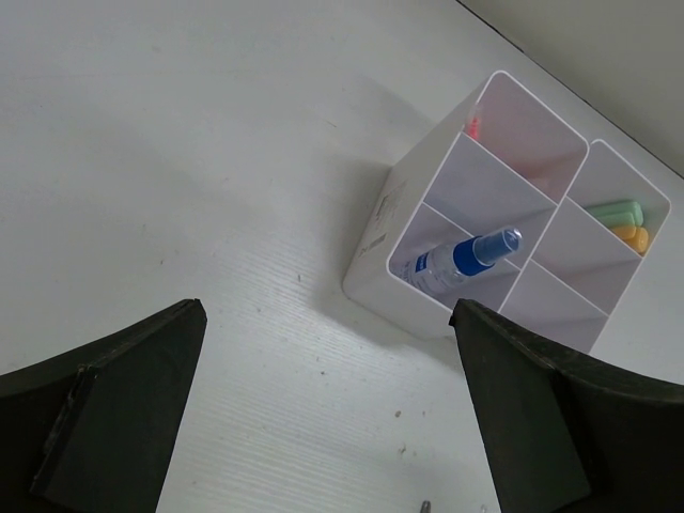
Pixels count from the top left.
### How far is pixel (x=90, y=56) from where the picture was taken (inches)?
11.6 in.

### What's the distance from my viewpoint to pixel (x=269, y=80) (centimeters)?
35.6 cm.

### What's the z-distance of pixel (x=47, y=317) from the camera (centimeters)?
24.3 cm.

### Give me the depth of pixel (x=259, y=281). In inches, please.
12.0 in.

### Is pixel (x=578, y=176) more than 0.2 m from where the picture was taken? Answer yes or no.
Yes.

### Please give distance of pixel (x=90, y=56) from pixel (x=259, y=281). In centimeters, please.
20.0 cm.

